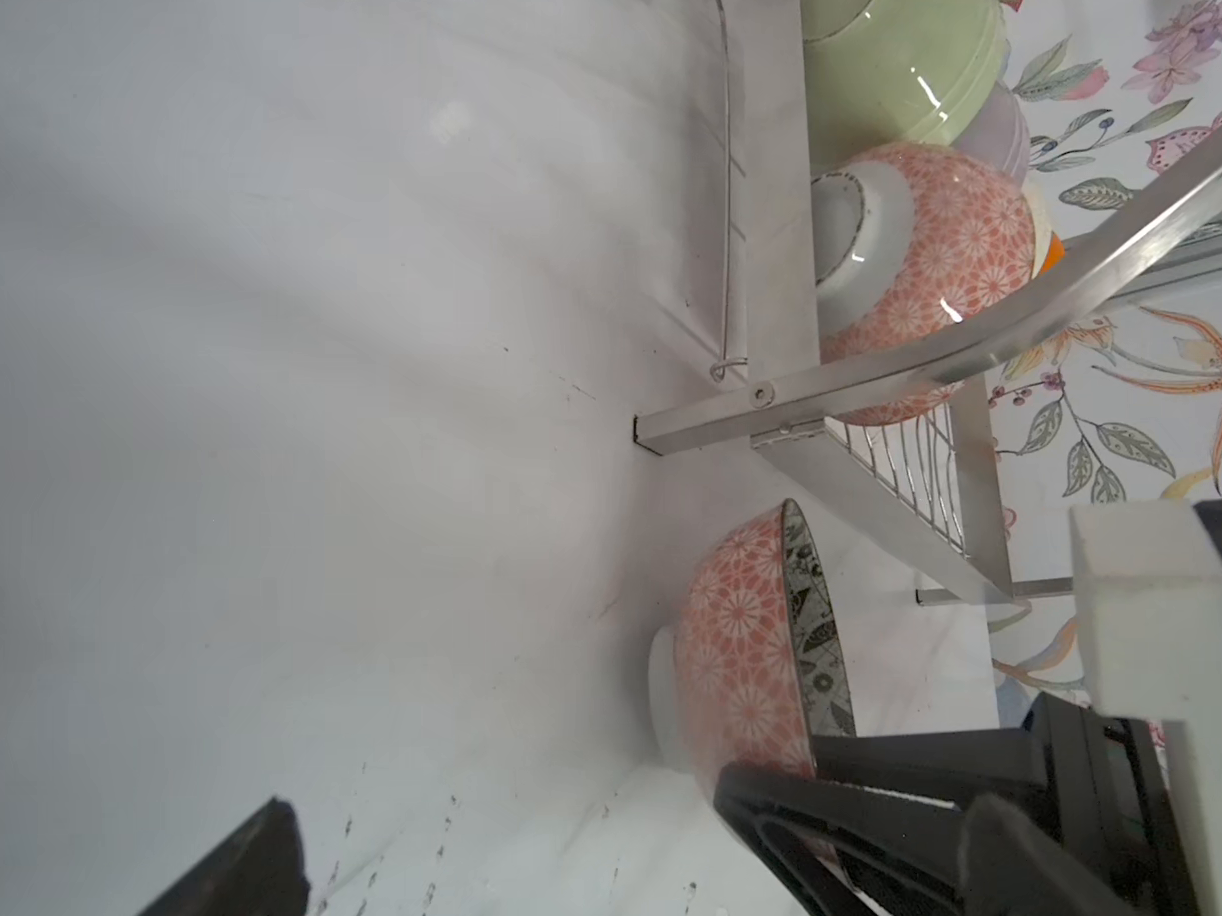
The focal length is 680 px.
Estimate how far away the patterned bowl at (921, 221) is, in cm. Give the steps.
Real span ≈ 8.2 cm
Edges: (816, 262), (1032, 213)
Span in the image = √((1032 − 816)² + (262 − 213)²) = 221 px
Depth = focal length × real span ÷ span in the image = 680 × 8.2 ÷ 221 = 25.2 cm
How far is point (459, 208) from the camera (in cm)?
21.2
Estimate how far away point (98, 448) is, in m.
0.128
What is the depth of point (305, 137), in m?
0.173
